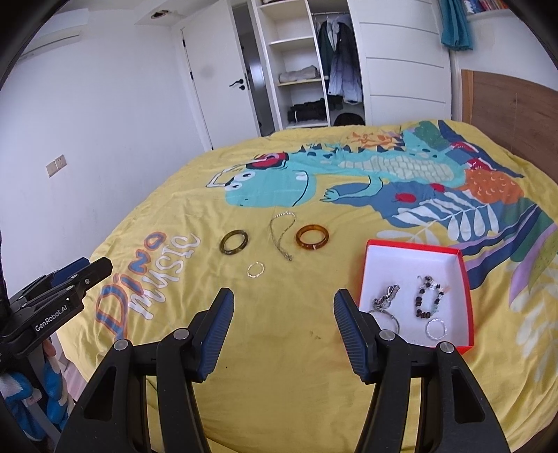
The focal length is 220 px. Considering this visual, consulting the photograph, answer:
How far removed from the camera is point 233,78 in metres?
1.533

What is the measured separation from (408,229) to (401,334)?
9.96 inches

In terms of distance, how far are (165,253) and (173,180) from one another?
2.331ft

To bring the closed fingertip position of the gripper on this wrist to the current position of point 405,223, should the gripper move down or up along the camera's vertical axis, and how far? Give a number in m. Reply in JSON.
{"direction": "up", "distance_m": 0.071}

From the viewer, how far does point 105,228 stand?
50.10 inches

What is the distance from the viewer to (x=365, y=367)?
2.64 inches

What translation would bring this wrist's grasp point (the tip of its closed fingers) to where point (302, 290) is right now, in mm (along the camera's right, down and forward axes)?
(34, 60, 259)

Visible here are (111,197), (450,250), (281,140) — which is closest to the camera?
(450,250)

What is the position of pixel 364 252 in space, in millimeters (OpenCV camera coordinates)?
(164, 31, 419)

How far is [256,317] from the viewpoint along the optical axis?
35.7 centimetres

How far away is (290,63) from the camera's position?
1.532 metres

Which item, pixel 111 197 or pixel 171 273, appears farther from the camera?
pixel 111 197

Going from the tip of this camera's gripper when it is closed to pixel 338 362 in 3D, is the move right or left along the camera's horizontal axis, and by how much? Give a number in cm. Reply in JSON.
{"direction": "right", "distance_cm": 7.8}

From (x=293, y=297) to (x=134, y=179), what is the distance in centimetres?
185.4

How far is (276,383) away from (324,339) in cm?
10.1

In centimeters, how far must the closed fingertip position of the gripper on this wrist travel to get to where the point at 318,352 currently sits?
21.7

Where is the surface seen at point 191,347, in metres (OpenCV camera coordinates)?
(-0.037, 0.044, 0.073)

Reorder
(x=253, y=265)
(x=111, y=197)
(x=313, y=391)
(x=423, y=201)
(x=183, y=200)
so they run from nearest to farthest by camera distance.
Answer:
(x=313, y=391)
(x=253, y=265)
(x=423, y=201)
(x=183, y=200)
(x=111, y=197)

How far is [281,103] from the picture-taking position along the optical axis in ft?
4.782

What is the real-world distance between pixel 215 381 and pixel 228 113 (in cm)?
221.2

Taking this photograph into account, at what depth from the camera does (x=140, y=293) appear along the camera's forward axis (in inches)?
16.84

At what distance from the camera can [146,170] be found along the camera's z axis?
1.620 m

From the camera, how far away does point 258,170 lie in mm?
844

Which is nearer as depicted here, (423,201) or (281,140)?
(423,201)

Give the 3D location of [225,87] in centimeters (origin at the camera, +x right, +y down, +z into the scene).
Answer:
(-55.8, -144.3, 164.0)

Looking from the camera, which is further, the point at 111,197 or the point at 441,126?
the point at 111,197

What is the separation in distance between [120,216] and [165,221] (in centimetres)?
119.8
